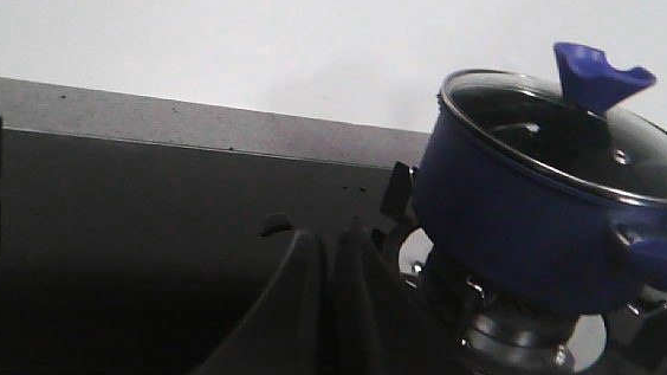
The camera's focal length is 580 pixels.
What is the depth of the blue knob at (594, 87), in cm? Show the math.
True size ≈ 3.2 cm
Opposite edges: (586, 109), (606, 59)
Size in the image = √((606 - 586)² + (109 - 59)²) = 54 px
Distance = focal length × true size / size in the image = 580 × 3.2 / 54 = 34.4 cm
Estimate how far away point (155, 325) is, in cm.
34.7
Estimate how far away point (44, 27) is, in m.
0.529
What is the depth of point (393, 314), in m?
0.072
